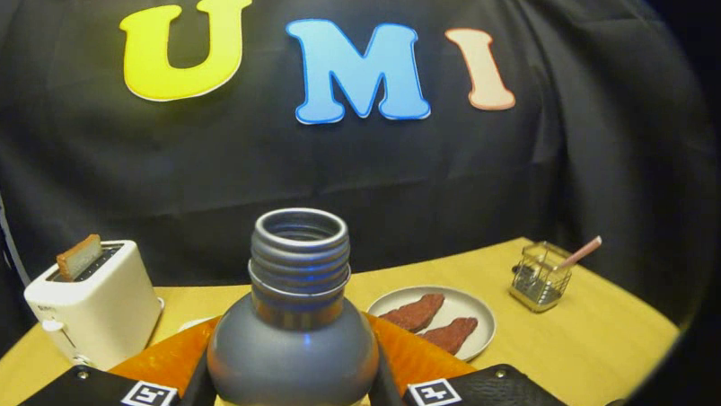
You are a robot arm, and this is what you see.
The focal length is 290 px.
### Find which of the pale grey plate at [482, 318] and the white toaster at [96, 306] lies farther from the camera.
pale grey plate

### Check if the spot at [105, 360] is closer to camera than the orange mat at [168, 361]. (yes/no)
No.

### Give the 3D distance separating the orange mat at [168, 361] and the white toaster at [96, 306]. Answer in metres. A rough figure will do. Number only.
0.27

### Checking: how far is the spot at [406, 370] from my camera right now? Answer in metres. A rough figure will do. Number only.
0.09

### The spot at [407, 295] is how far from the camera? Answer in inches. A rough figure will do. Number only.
18

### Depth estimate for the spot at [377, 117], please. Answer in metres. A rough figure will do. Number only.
0.62

